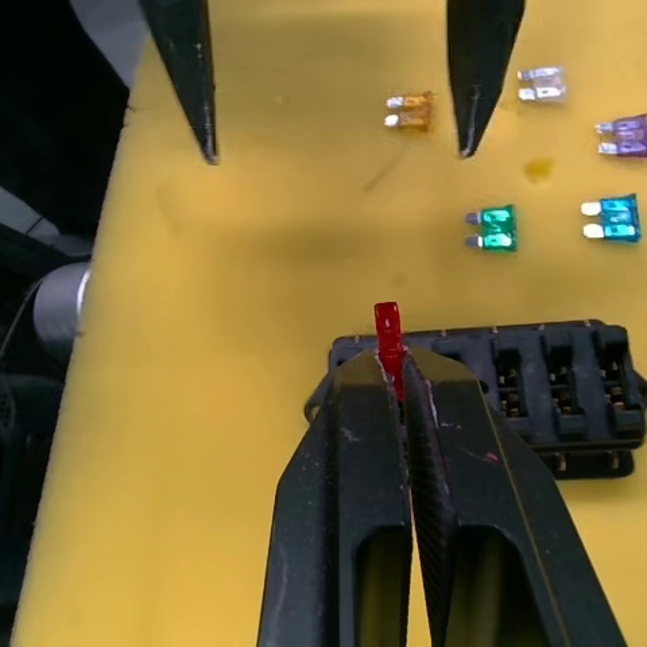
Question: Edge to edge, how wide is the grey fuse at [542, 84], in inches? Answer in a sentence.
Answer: The grey fuse at [542, 84] measures 0.7 inches across.

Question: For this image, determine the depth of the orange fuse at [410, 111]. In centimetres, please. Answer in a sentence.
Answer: Looking through the camera, the orange fuse at [410, 111] is about 22.4 centimetres away.

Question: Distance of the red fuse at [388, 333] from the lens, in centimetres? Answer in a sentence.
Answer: The distance from the camera to the red fuse at [388, 333] is 10.1 centimetres.

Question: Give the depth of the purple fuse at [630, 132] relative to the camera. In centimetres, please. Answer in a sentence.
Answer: The camera is separated from the purple fuse at [630, 132] by 20.3 centimetres.

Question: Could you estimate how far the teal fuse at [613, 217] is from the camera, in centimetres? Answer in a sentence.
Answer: The teal fuse at [613, 217] sits 19.1 centimetres from the camera.

